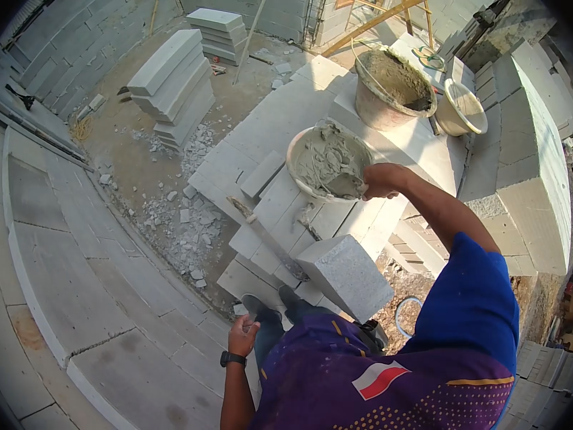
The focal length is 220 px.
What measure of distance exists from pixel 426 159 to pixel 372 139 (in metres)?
0.22

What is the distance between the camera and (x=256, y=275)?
1334mm

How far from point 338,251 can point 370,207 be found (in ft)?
1.59

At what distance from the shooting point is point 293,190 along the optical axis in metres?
0.83

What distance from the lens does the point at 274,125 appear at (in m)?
1.55

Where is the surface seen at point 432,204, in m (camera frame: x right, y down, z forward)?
(0.243, -0.019, 0.308)

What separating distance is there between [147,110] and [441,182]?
1.68 m

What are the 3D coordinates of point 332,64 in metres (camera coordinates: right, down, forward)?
(0.431, -1.404, 1.677)

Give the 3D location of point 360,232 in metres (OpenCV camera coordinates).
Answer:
(0.289, 0.069, 0.828)

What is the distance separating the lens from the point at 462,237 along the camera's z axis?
0.24 m

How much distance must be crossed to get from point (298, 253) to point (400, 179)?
50.3 centimetres

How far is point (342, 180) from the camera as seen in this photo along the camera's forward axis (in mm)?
608

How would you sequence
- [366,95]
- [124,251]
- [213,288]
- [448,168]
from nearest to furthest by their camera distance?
1. [366,95]
2. [448,168]
3. [124,251]
4. [213,288]

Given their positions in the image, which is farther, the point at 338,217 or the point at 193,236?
the point at 193,236

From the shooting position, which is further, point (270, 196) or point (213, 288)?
point (213, 288)

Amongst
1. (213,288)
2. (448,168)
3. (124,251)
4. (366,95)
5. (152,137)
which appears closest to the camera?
(366,95)

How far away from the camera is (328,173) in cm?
73.5

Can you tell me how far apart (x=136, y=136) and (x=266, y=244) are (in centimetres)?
181.9

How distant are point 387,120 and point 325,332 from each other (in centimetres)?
66.2

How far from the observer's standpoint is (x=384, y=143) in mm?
719

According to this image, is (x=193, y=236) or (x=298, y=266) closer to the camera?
(x=298, y=266)

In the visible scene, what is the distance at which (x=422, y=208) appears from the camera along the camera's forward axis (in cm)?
33.0

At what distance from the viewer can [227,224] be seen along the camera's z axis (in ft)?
5.19
